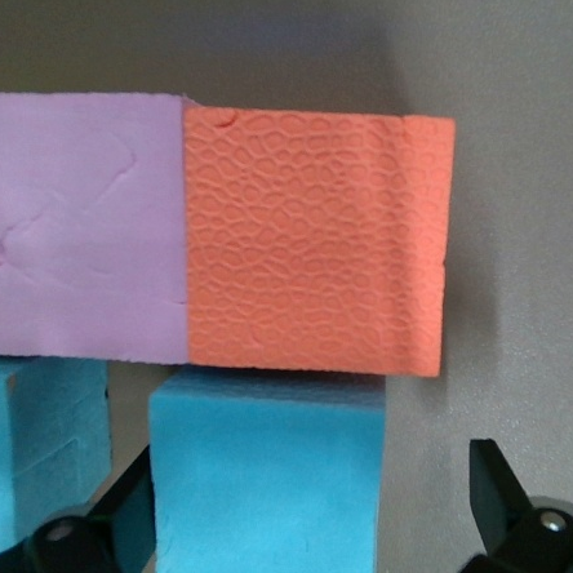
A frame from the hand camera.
How far away does the cyan cube located at (266, 456) sit from the point where this was shot? Answer in inches. -> 4.7in
For alignment with the purple block located at (65, 182), how should the TCP move across and up or down in its own frame? Answer in inches. -> left: 2.2in, then up: 3.3in
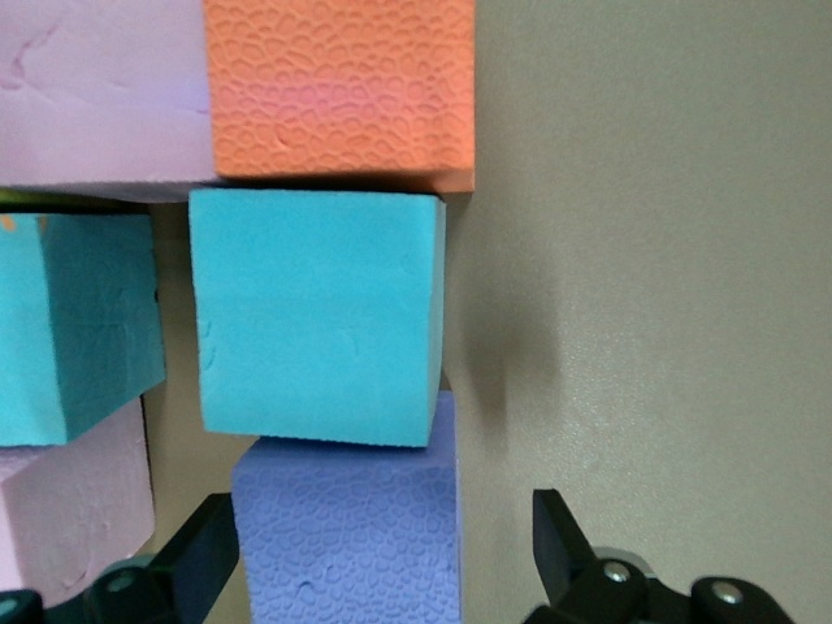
How far away does the purple block located at (347, 527) sit from the point where this was shot? Answer in inches. -> 5.0in
For alignment with the orange block located at (333, 90), how should the TCP move across and up or down in its own frame? Answer in inches. -> left: 0.3in, then up: 4.5in
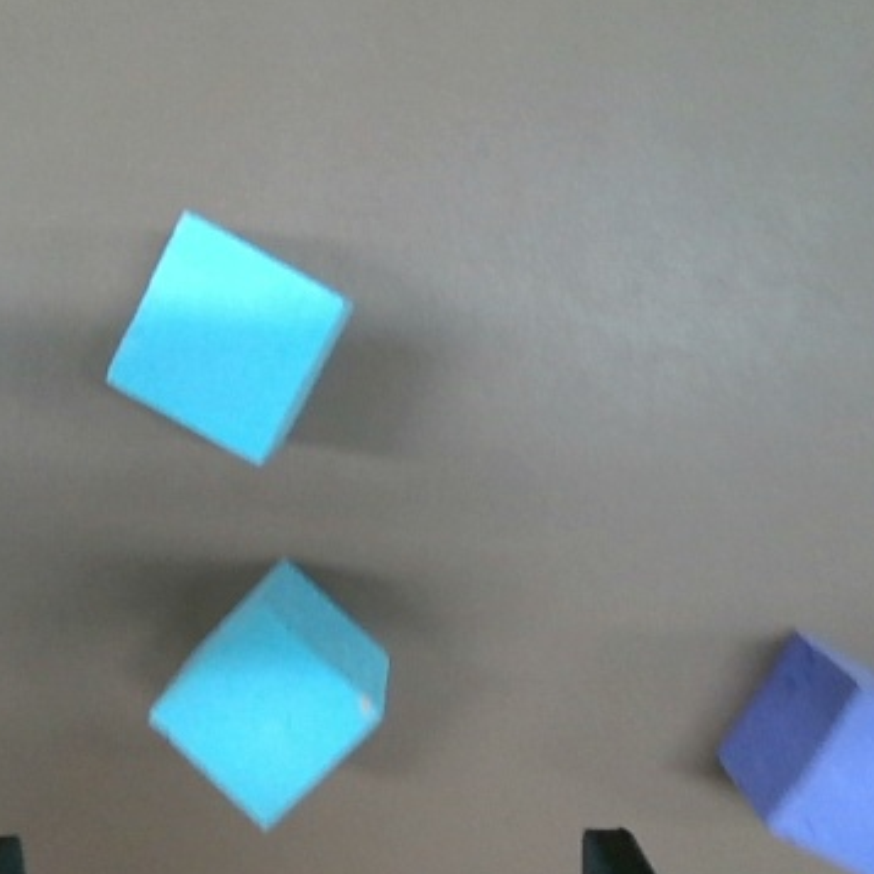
How far away does the cyan block located at (228, 341) sit from the point where this was shot? Answer in inches. -> 12.2in
For alignment with the cyan block located at (228, 341), how should the TCP move across and up or down in its own frame? Answer in inches. -> left: 1.3in, then up: 3.7in
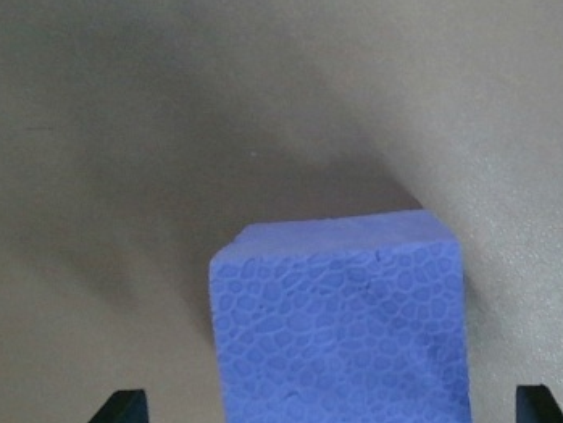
How far away does the purple block located at (341, 310) sit from the point where this was shot? Answer in inches. -> 5.7in
For alignment with the purple block located at (341, 310), how should the TCP move across and up or down in its own frame? Answer in inches. -> right: 0.1in, then up: 1.1in
